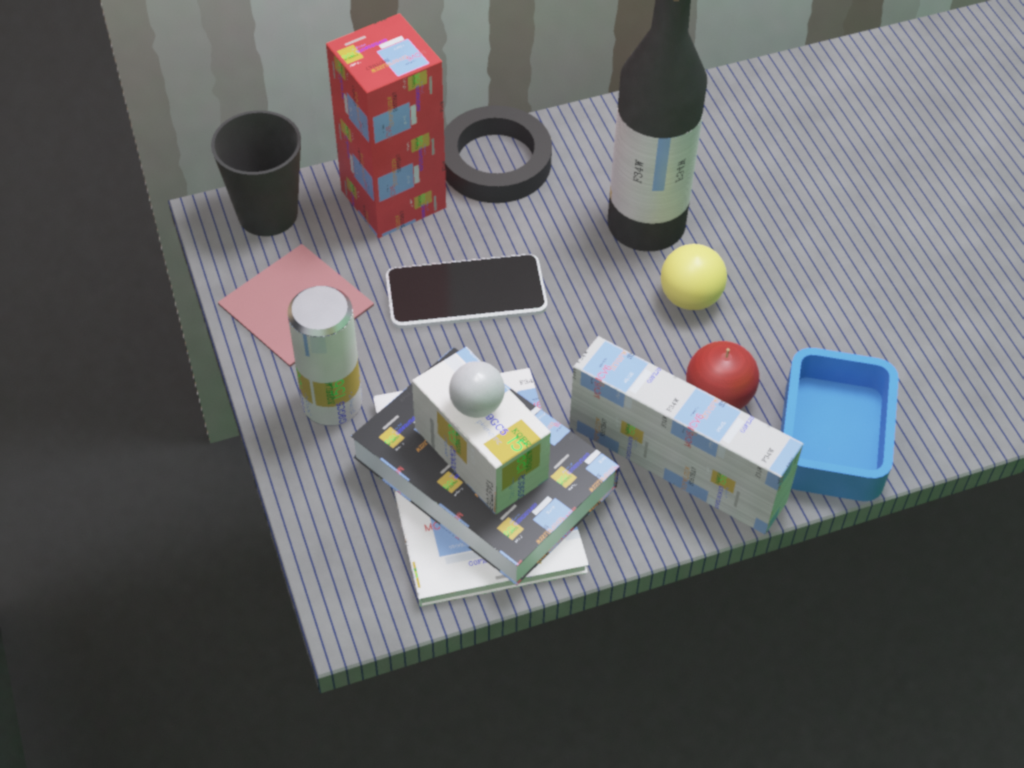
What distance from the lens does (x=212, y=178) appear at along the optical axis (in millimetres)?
1783

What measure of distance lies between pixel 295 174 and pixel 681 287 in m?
0.370

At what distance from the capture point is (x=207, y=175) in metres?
1.777

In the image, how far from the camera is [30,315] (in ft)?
7.514

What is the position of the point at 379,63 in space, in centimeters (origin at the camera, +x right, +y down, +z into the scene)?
(-11.5, -27.9, 138.9)

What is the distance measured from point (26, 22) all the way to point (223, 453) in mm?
957

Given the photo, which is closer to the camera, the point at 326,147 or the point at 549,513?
the point at 549,513

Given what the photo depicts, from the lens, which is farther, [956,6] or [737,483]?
[956,6]

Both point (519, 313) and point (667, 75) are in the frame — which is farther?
point (519, 313)

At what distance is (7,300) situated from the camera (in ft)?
7.566

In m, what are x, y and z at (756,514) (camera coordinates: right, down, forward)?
(0.202, 0.108, 1.317)

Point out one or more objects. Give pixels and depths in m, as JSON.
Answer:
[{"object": "box", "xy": [683, 434], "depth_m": 1.297}]

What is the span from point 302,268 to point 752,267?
42.3 centimetres

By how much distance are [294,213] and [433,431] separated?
328mm

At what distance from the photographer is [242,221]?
1512 millimetres

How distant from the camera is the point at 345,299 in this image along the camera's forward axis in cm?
130.3

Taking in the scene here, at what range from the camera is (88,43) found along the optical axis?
8.631ft

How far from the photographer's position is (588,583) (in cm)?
130.2
